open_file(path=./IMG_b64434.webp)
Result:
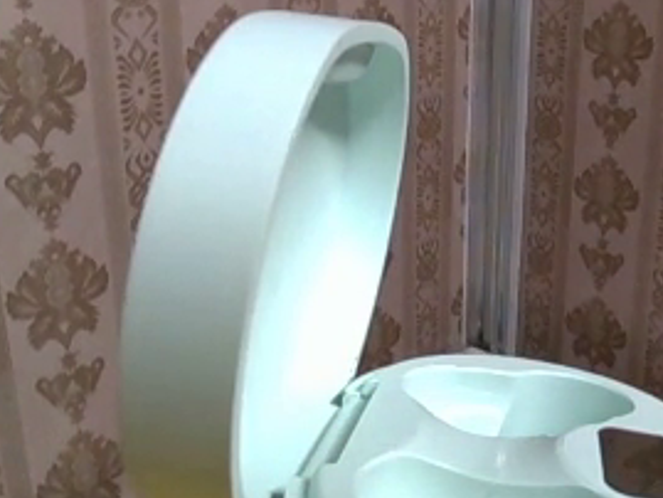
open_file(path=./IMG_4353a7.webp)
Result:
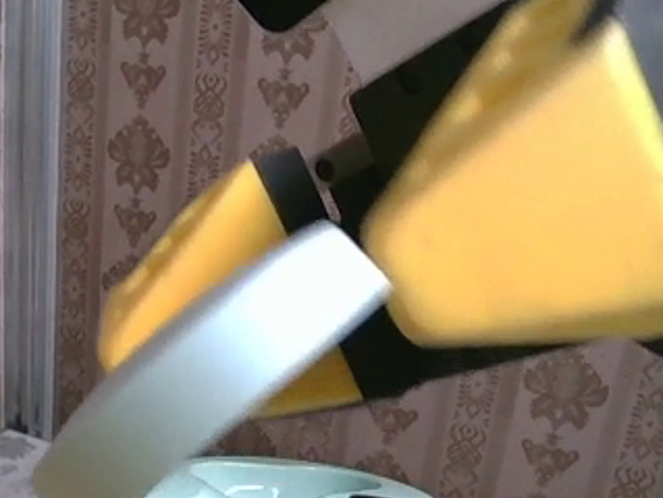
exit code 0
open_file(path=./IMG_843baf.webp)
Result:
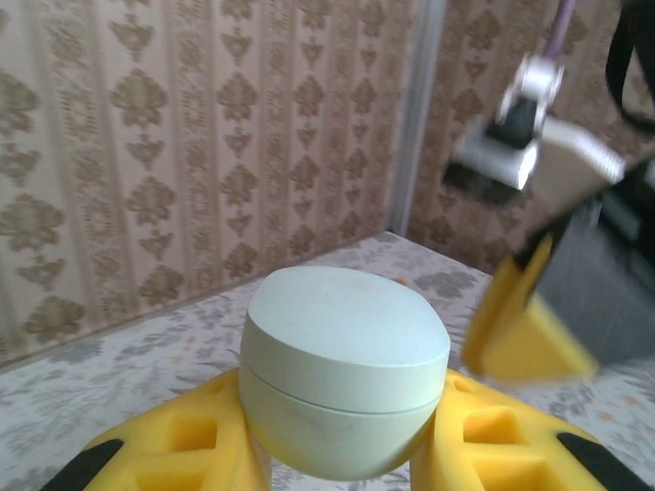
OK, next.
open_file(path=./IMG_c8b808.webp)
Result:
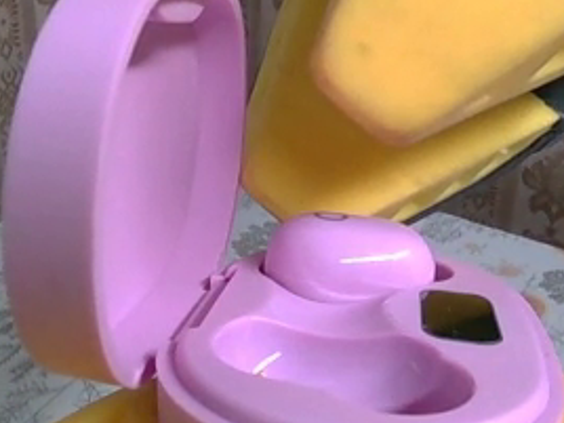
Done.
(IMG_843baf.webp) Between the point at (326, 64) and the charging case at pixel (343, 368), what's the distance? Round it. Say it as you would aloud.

twenty-eight inches

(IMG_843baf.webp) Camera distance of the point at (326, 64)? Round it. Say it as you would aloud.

twenty-seven inches

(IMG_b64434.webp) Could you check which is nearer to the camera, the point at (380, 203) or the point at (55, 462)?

the point at (380, 203)

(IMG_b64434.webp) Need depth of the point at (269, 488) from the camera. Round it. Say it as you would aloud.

three inches

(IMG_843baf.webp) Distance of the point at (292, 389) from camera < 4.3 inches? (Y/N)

Y

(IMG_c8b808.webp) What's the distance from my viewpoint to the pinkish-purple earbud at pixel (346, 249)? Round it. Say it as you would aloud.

four inches

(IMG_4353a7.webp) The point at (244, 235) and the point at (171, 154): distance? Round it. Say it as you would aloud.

twenty-four inches

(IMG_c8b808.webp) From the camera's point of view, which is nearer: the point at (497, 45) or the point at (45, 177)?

the point at (45, 177)

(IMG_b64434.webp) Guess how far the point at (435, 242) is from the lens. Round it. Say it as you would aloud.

thirty-six inches

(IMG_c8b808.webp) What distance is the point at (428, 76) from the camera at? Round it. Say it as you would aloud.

four inches

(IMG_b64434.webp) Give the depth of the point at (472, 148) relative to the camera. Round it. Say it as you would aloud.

thirty-six inches

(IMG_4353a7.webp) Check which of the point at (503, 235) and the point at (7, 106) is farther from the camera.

the point at (7, 106)

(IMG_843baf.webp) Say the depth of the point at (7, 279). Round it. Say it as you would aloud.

eighteen inches

